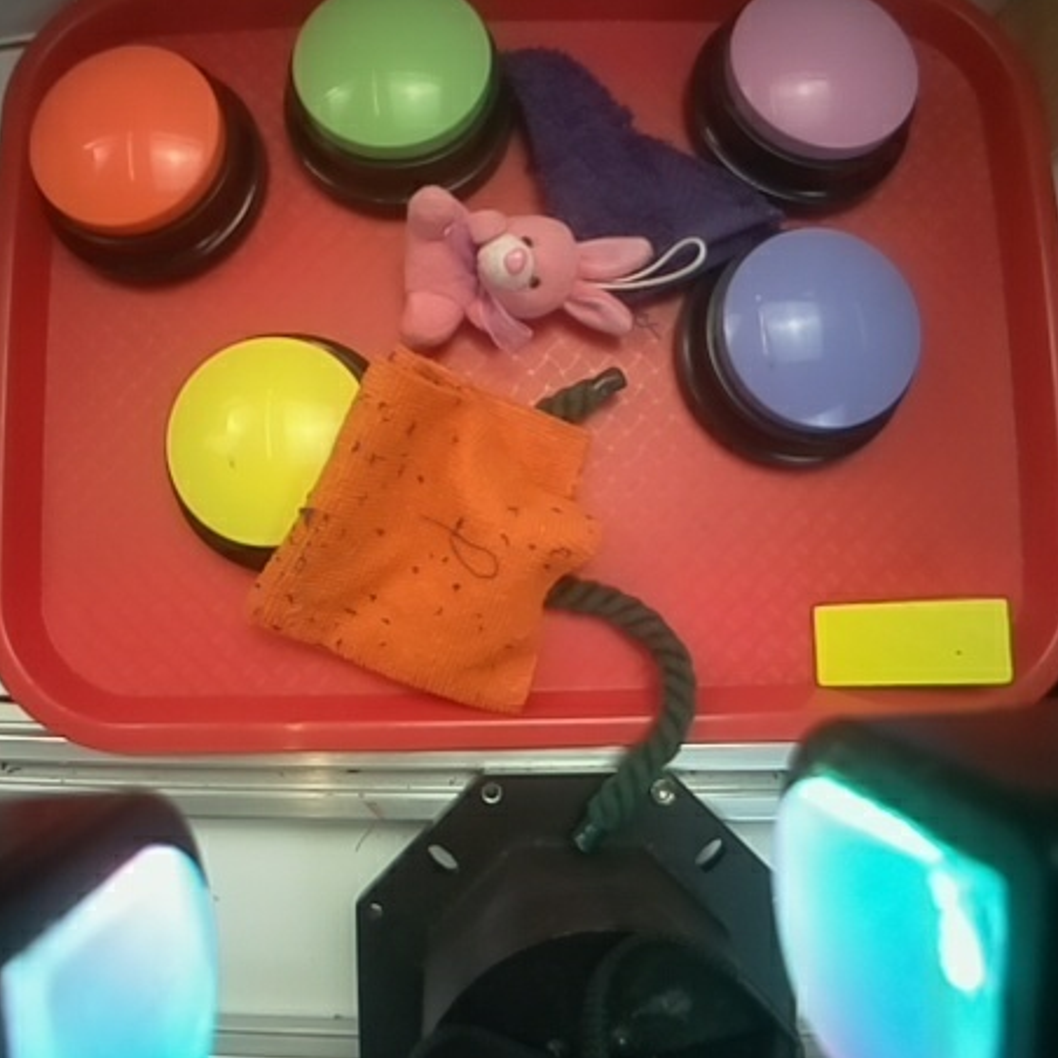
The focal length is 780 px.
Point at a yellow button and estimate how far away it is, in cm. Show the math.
Pixel: (260, 424)
Edge pixels: (199, 534), (297, 337)
Size in pixels = sqrt((297 - 199)^2 + (534 - 337)^2) = 220 px
Actual size: about 7.4 cm
Depth = focal length * actual size / size in pixels = 780 * 7.4 / 220 = 26.2 cm
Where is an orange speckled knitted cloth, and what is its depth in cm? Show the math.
Pixel: (429, 530)
Edge pixels: (375, 673), (502, 396)
Size in pixels = sqrt((502 - 375)^2 + (673 - 396)^2) = 305 px
Actual size: about 10.5 cm
Depth = focal length * actual size / size in pixels = 780 * 10.5 / 305 = 26.9 cm
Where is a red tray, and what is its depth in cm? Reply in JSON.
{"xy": [80, 626], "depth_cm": 28.1}
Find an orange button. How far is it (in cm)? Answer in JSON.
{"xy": [127, 139], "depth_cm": 25.7}
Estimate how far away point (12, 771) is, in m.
0.28
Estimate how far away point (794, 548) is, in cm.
29.1
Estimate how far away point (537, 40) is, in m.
0.30
